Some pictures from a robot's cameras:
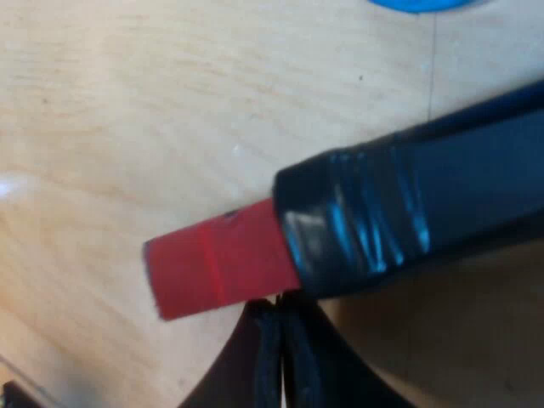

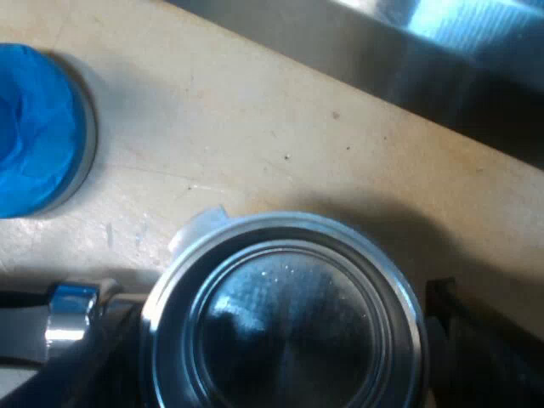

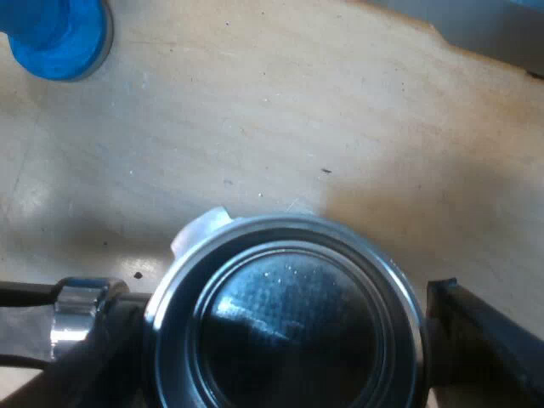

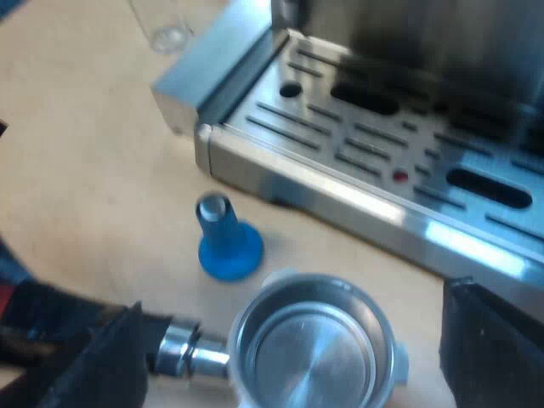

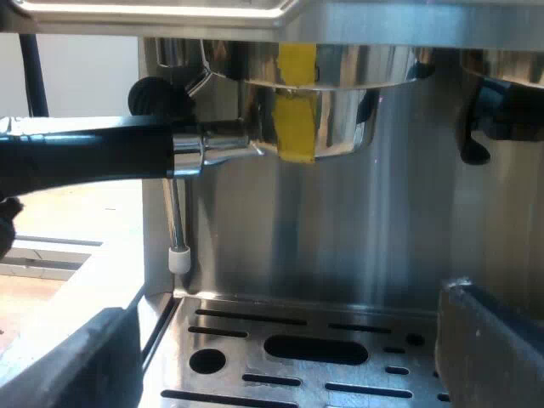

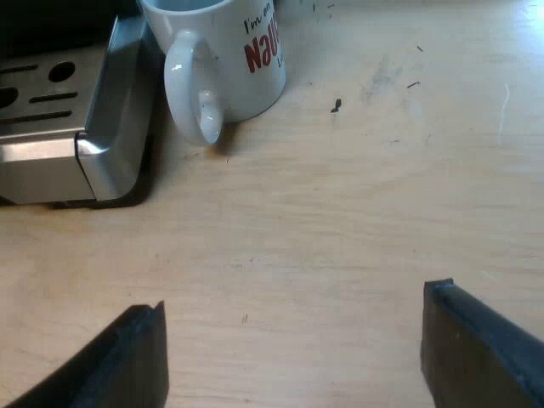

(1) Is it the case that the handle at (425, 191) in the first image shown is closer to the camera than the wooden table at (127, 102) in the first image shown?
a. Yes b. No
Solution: a.
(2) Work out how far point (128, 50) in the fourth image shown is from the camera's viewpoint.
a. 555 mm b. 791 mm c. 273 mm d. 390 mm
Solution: a.
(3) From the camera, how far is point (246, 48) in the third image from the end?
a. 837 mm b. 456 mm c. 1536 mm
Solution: b.
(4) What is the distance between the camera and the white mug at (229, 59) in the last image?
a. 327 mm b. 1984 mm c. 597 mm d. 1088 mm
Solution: a.
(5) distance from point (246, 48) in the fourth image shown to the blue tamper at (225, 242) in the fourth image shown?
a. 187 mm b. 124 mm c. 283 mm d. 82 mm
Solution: a.
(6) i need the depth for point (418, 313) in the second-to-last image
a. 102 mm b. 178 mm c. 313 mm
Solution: c.
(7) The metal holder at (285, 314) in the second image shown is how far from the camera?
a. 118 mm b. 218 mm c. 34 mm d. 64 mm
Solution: a.
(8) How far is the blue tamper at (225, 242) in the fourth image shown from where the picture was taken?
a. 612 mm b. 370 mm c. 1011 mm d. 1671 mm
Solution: b.
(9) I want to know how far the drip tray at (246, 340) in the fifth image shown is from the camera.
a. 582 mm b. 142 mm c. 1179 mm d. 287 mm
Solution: d.
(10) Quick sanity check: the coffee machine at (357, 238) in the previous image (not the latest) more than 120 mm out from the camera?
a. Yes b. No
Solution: a.
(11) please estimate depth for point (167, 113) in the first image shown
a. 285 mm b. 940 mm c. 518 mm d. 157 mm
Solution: d.
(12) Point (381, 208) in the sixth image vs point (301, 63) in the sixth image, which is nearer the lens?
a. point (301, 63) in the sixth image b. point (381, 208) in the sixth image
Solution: b.
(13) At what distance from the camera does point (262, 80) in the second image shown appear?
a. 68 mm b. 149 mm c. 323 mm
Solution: b.
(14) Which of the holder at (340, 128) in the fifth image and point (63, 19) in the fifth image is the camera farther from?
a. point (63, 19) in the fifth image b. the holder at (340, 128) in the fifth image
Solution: b.
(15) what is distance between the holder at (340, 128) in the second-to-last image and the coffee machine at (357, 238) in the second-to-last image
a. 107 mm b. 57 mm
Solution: a.
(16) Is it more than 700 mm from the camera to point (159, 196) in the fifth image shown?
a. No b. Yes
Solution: a.
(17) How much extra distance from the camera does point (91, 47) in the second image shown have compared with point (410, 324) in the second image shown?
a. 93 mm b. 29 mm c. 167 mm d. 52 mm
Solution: d.
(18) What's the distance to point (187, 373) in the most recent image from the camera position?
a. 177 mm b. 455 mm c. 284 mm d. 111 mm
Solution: c.
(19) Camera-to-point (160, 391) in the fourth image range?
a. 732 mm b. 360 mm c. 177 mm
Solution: b.
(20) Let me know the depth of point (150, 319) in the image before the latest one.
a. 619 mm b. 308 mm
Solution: b.
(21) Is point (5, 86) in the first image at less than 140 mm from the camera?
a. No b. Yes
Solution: a.
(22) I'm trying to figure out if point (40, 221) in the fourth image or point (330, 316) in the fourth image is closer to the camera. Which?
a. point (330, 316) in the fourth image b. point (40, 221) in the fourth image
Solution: a.
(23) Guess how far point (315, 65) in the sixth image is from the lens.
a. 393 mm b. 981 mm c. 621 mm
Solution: a.
